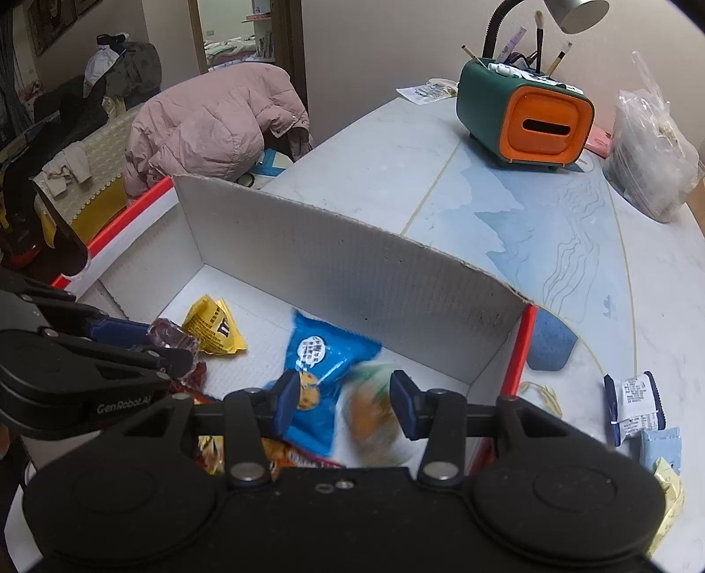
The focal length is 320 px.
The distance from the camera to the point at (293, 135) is 0.911 m.
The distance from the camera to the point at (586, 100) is 0.318 m.
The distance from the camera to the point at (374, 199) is 0.372 m.
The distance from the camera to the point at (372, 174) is 0.407 m.
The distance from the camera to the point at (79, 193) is 1.100 m.
